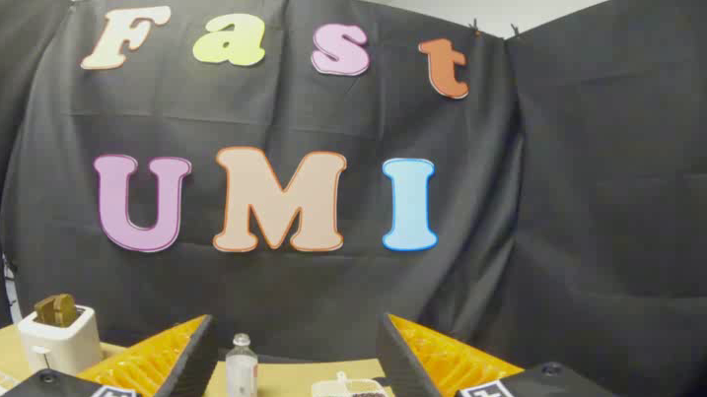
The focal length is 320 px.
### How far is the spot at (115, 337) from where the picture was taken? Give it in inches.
26.6in

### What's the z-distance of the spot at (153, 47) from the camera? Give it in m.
0.834m

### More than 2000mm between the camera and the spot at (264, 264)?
No

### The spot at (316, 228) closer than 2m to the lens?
Yes

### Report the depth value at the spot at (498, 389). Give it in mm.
70mm

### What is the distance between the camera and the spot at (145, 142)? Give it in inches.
31.0in

